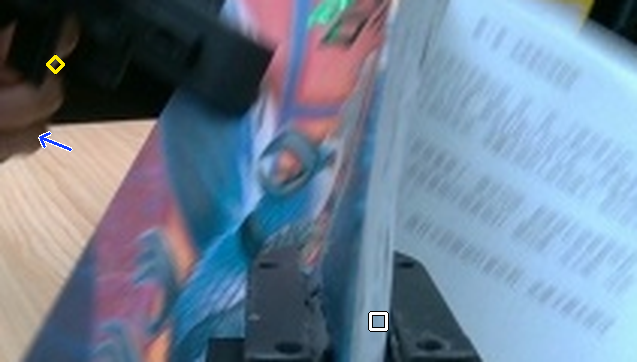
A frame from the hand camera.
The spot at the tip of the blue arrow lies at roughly 9.7 in from the camera.
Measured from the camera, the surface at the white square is 3.2 in away.
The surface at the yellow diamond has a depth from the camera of 8.7 in.
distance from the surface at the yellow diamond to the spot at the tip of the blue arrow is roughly 1.5 in
